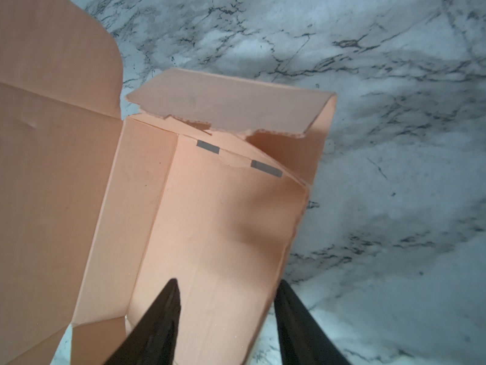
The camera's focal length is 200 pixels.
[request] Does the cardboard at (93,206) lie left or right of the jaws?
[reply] left
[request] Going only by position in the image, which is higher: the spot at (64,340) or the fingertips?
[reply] the fingertips
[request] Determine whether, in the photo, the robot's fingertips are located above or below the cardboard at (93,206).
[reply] below
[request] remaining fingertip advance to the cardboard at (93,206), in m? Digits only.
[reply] 0.040
